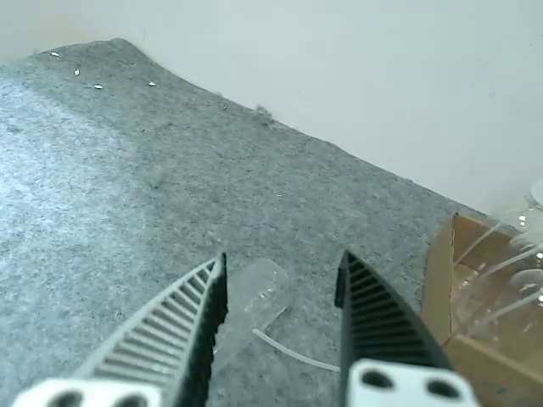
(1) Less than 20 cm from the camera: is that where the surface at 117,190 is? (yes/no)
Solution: No.
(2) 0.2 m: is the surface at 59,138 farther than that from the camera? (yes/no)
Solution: Yes.
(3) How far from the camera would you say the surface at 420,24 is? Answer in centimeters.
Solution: Estimated at 41.0 cm.
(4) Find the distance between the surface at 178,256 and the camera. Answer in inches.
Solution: Maybe 12.6 in.
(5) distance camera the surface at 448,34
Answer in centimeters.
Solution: The surface at 448,34 sits about 40.4 cm away.
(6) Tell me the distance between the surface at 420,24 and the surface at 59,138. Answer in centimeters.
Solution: Looks like 40.2 cm.
